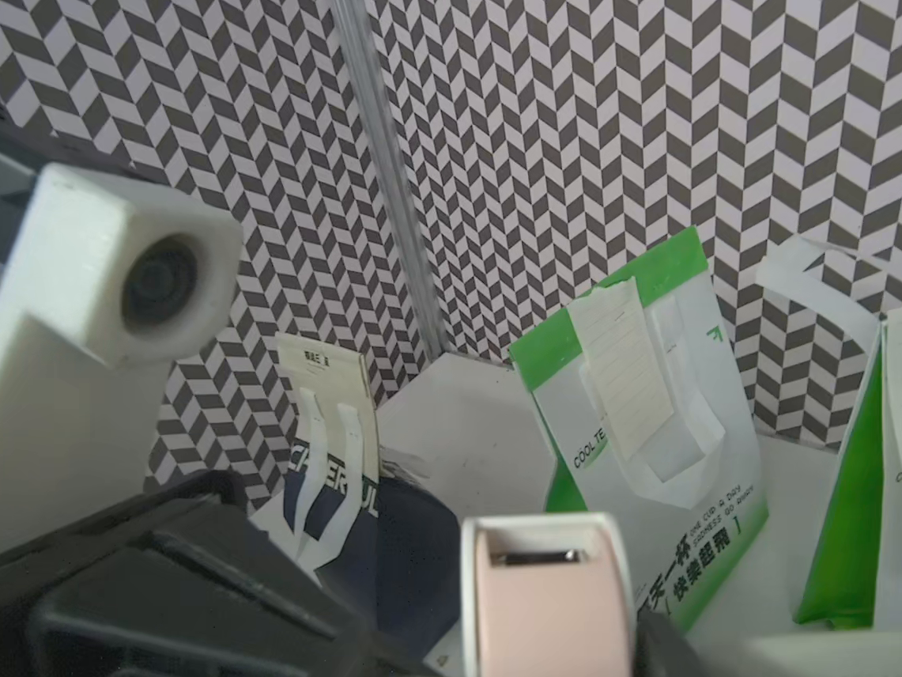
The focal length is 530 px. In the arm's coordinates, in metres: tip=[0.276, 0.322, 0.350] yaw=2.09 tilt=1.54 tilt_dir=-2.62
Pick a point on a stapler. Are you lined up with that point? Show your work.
Stapler: pixel (552, 626)
Going straight down, the gripper lands at: (479, 646)
Gap right in the image ≈ 0.014 m
Gap up in the image ≈ -0.008 m (measured in the arm's xy plane; from this camera angle, the point appears above the landing spot)
Image right, in the arm's axes = (cos(yaw), sin(yaw)) = (cos(2.09), sin(2.09)) = (-0.496, 0.868)
Image up, in the arm's axes = (-sin(yaw), cos(yaw)) = (-0.868, -0.496)
Move = gap right * image right + gap up * image up = 0.014 * (-0.496, 0.868) + (-0.008) * (-0.868, -0.496) = (0.000, 0.016) m
Goal = tip + move = (0.276, 0.322) + (0.000, 0.016) = (0.276, 0.338) m
Length of the move = sqrt(0.000^2 + 0.016^2) = 0.016 m
Lined up (within 0.02 m)? 0.016 < 0.02, so yes
